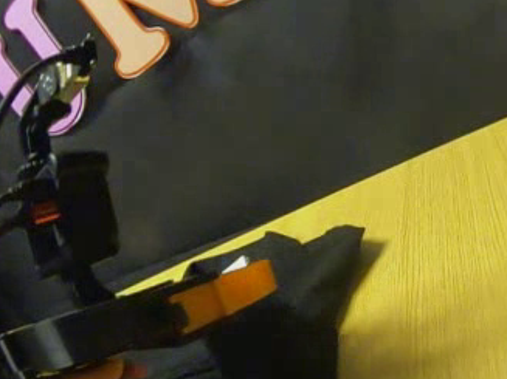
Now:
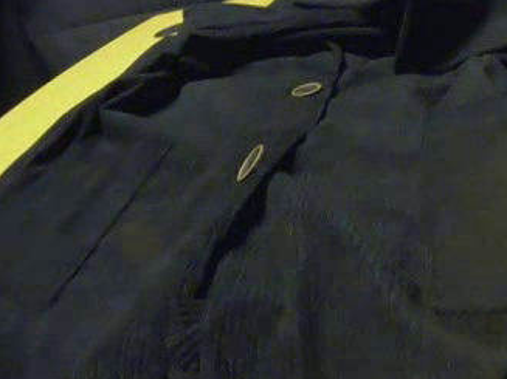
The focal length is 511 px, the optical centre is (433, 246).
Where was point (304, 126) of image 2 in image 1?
out of view
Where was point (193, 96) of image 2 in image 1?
out of view
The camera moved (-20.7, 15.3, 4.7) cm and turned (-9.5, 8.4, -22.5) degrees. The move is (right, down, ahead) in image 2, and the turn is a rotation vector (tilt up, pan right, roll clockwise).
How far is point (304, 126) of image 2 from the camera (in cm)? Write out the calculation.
Match in image 1: out of view, so can't triangulate
Depth by eye ≈ 26.4 cm
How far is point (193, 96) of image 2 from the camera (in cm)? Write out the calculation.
Match in image 1: out of view, so can't triangulate
Depth by eye ≈ 32.1 cm
